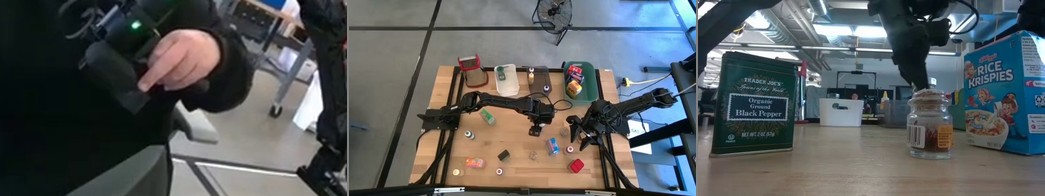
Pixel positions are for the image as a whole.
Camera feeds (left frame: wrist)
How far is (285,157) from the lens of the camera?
3495 mm

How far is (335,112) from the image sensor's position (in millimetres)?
790

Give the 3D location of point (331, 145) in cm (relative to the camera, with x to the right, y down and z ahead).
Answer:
(30.9, 9.3, 82.9)

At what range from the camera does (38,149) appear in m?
0.605

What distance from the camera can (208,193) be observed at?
2474mm

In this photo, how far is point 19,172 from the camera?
60.9 centimetres

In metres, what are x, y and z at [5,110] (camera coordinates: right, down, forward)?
(-0.203, 0.015, 0.578)

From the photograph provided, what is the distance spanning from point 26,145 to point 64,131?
48 millimetres

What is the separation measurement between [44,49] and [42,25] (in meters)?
0.030

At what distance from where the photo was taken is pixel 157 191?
0.099 meters

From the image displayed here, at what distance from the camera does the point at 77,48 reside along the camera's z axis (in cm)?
58.0

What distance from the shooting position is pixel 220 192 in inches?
99.48

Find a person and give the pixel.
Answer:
(10, 54)
